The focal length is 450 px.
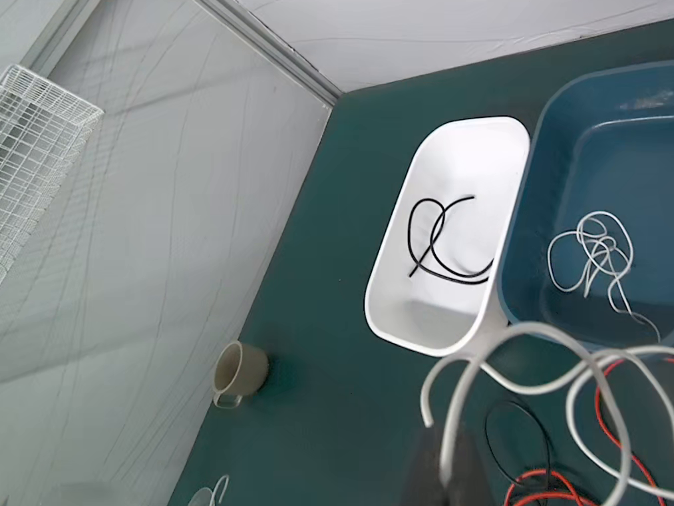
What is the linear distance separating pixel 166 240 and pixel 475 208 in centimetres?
49.8

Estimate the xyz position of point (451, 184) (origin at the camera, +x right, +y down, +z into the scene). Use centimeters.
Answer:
(14.9, -8.2, 55.3)

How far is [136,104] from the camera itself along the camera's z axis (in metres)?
0.741

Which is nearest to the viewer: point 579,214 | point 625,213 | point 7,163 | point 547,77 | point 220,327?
point 625,213

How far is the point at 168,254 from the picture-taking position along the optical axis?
786 mm

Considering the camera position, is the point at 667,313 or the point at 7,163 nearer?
the point at 667,313

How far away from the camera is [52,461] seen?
735 millimetres

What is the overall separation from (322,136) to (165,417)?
1.642 feet

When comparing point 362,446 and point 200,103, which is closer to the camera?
point 362,446

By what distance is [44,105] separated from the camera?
25.90 inches

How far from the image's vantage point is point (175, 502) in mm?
780

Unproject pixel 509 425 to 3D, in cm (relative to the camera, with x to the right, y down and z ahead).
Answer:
(16.0, 14.7, 40.4)

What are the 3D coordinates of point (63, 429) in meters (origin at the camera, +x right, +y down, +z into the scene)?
(-0.349, 0.213, 0.738)

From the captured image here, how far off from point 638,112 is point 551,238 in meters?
0.146

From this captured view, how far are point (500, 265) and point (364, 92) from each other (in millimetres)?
531

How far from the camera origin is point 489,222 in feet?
1.620

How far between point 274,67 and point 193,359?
494 mm

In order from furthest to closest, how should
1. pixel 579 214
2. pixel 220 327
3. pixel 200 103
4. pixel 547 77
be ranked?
pixel 220 327 > pixel 200 103 > pixel 547 77 > pixel 579 214

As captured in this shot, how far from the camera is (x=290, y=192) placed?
895mm

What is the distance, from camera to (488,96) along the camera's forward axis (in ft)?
1.884

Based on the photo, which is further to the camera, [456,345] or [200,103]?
[200,103]

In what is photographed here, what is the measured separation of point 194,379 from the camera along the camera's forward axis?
0.827m

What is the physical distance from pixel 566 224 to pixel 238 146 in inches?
23.33
